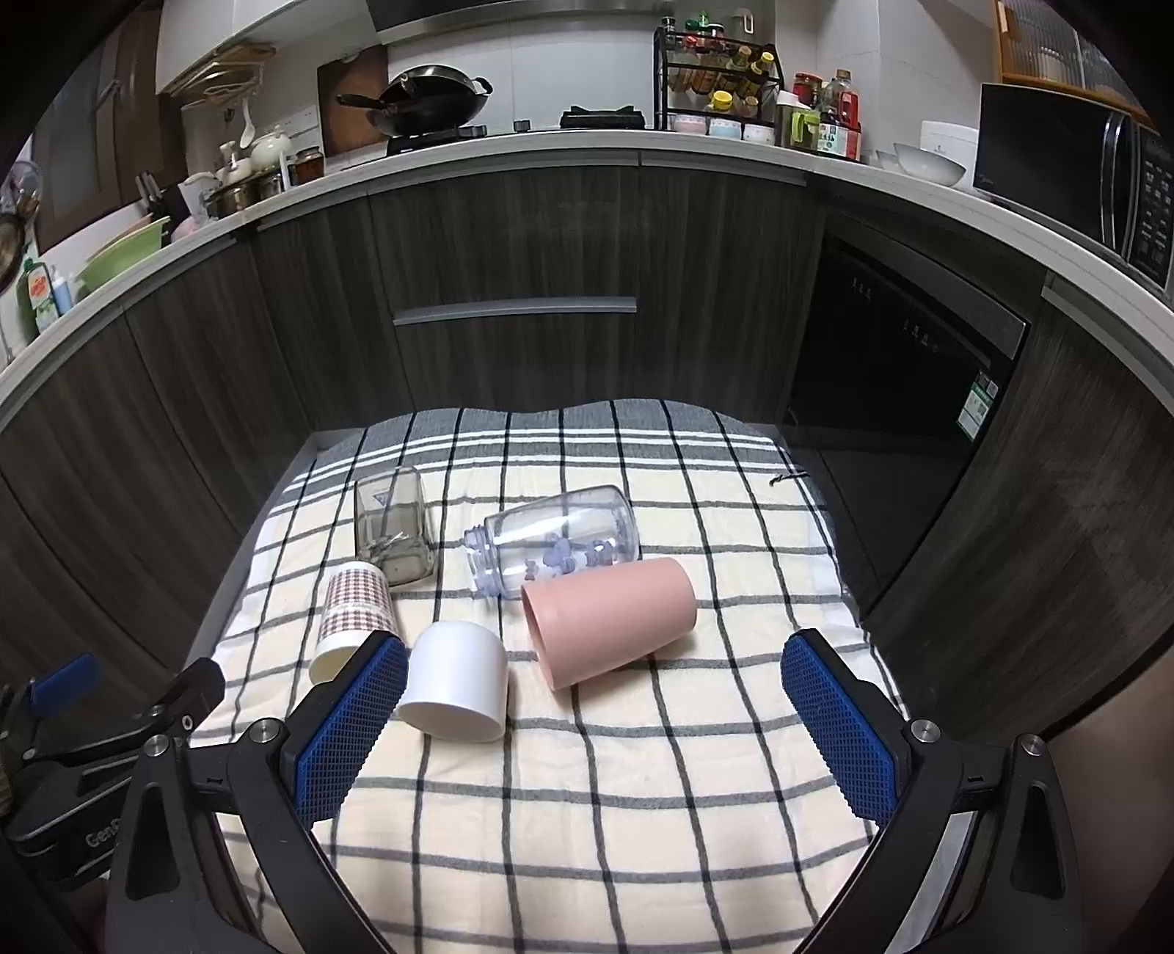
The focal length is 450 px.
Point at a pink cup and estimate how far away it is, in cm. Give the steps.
Location: (593, 621)
Edge pixels: (597, 569), (628, 662)
Apparent size = sqrt((628 - 597)^2 + (662 - 569)^2) = 98 px
Real size: about 6.3 cm
Distance from the camera = focal length * real size / apparent size = 450 * 6.3 / 98 = 28.9 cm
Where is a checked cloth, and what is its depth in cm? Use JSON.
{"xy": [662, 803], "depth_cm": 23.5}
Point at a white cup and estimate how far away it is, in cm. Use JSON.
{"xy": [454, 697], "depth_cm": 22.5}
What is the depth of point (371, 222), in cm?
77.3
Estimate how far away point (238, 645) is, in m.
0.298
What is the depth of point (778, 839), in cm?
20.9
